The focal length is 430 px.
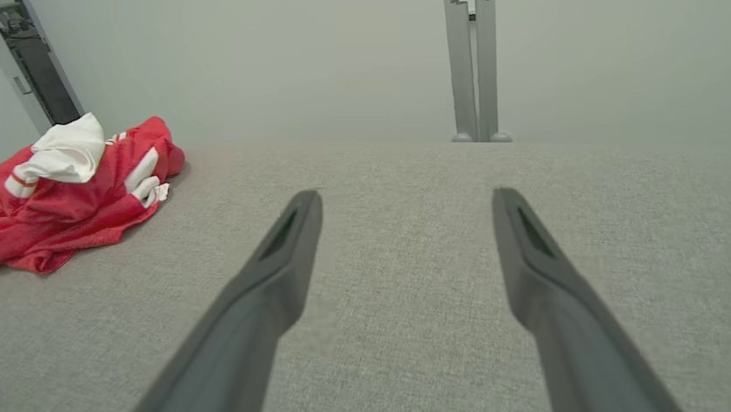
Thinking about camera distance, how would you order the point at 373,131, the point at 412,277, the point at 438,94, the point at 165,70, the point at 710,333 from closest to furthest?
the point at 710,333, the point at 412,277, the point at 438,94, the point at 373,131, the point at 165,70

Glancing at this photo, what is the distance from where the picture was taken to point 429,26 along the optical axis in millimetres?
681

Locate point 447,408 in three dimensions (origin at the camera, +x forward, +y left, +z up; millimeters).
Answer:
(217, -40, -99)

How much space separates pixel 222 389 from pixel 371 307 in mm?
216

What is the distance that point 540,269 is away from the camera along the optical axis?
83 mm

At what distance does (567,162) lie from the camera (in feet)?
1.250

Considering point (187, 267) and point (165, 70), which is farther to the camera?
point (165, 70)

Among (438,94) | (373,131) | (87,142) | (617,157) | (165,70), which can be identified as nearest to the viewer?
(617,157)

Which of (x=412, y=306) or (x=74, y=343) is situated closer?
(x=412, y=306)

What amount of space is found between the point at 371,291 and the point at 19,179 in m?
0.315

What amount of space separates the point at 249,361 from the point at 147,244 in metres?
0.366

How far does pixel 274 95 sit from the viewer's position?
2.853ft

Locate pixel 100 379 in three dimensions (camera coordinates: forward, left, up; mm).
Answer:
(280, 164, -107)

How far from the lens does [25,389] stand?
288 millimetres

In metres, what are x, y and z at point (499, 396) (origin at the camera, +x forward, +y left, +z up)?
(0.215, -0.066, -0.093)

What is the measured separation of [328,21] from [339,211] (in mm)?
495

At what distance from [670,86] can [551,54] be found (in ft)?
0.594

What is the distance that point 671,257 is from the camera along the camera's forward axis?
10.26 inches

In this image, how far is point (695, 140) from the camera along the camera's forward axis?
24.73 inches

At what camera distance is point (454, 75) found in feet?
2.337

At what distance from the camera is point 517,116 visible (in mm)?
713

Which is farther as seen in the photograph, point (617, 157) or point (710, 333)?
point (617, 157)
